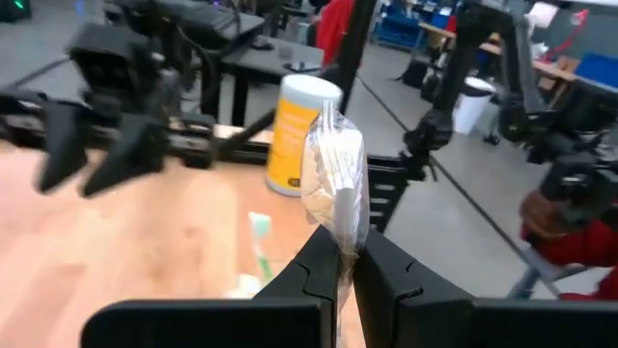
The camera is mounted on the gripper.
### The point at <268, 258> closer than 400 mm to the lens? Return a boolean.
False

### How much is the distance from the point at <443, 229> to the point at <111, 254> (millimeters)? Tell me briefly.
The distance is about 2068 mm.

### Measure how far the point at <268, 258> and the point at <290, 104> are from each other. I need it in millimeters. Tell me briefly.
About 256 mm, straight-line.

